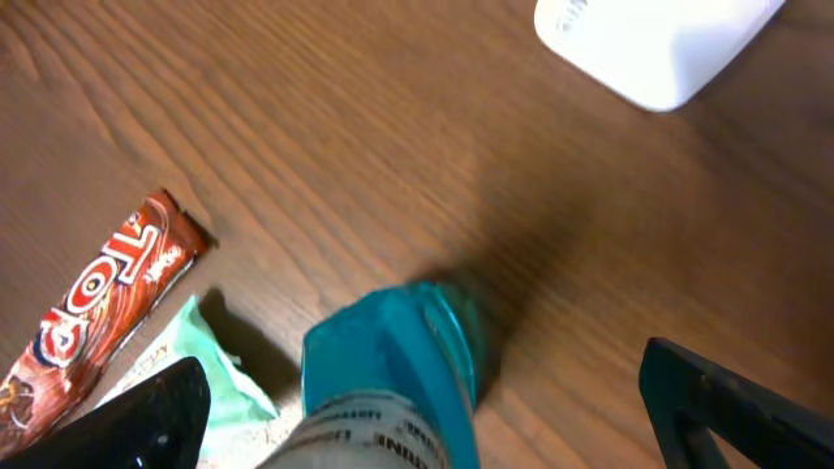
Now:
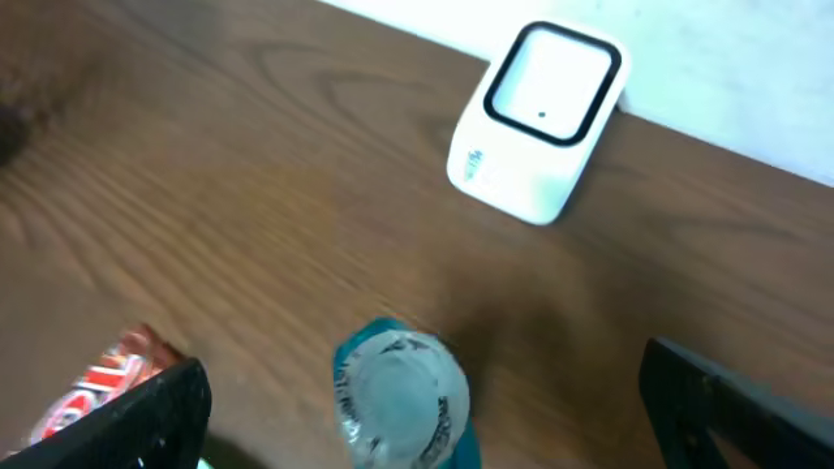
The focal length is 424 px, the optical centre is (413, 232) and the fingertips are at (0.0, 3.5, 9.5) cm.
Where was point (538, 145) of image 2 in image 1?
out of view
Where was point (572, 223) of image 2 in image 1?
[706, 109]
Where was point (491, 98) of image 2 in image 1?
out of view
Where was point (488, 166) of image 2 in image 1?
[596, 15]
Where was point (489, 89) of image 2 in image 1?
out of view
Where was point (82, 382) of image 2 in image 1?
[106, 248]
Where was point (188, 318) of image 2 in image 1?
[208, 189]
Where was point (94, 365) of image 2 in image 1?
[116, 232]
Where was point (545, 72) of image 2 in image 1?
out of view
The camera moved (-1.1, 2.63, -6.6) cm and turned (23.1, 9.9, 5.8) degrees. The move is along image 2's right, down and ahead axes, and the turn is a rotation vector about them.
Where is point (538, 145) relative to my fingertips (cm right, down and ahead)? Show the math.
Same point in image 1: out of view, so can't triangulate
Estimated depth ≈ 27.2 cm
Right of the camera = (x - centre x) * depth / focal length = (538 - 413) * 27.2 / 424 = 8.0 cm
Down from the camera = (y - centre y) * depth / focal length = (145 - 232) * 27.2 / 424 = -5.6 cm
From the fingertips = (right, down, depth) - fingertips = (8.0, -5.6, 27.2) - (0.0, 3.5, 9.5) = (8.0, -9.1, 17.7) cm
If I closed now, would that point be between the fingertips? no
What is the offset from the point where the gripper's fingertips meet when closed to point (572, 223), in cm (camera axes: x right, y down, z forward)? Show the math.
Same point in image 1: (706, 109)
Lens distortion: small
Without the rotation = (706, 109) rotated by (-23.1, -9.9, -5.8) degrees = (595, 265)
Parallax in y = 265 - 223 = 42 px
Pixels from centre = 265 - 232 = 33 px
Depth = (focal length * move down - pixels from centre * move ahead) / parallax = (424 * 2.63 - 33 * (-6.6)) / 42 = (1115.12 - (-217.8)) / 42 = 1332.92 / 42 = 31.7 cm
Right of the camera = (x - centre x) * depth / focal length = (572 - 413) * 31.7 / 424 = 11.9 cm
Down from the camera = (y - centre y) * depth / focal length = (223 - 232) * 31.7 / 424 = -0.7 cm
From the fingertips = (right, down, depth) - fingertips = (11.9, -0.7, 31.7) - (0.0, 3.5, 9.5) = (11.9, -4.2, 22.2) cm
If I closed now, would that point be between the fingertips? no
